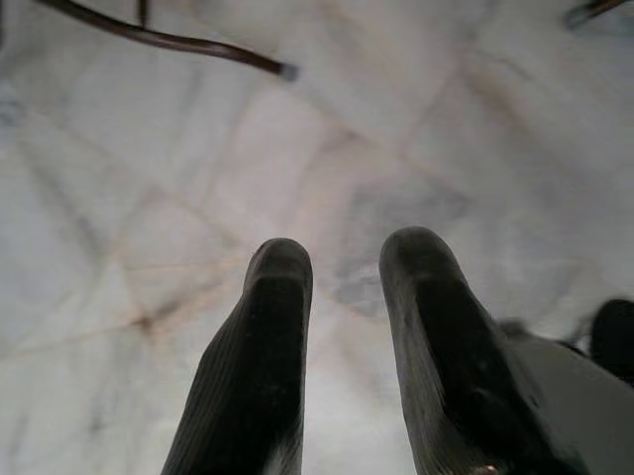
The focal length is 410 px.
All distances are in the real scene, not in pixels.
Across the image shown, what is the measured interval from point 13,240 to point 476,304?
1.001m

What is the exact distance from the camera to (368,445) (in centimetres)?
62.6

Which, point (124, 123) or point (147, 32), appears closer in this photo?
point (147, 32)

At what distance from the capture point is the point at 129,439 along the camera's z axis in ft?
2.374

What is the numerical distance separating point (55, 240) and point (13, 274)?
0.127 meters

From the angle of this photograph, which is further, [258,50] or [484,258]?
[258,50]

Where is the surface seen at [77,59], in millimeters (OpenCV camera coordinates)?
(-494, -361, 815)

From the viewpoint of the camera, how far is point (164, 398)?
0.698 metres

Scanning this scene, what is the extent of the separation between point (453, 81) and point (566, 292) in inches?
13.71

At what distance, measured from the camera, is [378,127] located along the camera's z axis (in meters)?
0.626

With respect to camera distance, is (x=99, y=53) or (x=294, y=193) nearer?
(x=294, y=193)

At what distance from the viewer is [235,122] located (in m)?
0.703

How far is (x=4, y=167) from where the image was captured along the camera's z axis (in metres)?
0.834

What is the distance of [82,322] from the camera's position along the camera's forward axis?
2.517ft

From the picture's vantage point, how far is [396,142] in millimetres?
620

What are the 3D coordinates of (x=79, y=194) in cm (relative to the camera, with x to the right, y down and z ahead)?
(-47.4, -8.4, 78.9)

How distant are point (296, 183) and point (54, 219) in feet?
1.678

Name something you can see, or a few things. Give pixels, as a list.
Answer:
- floor (198,149)
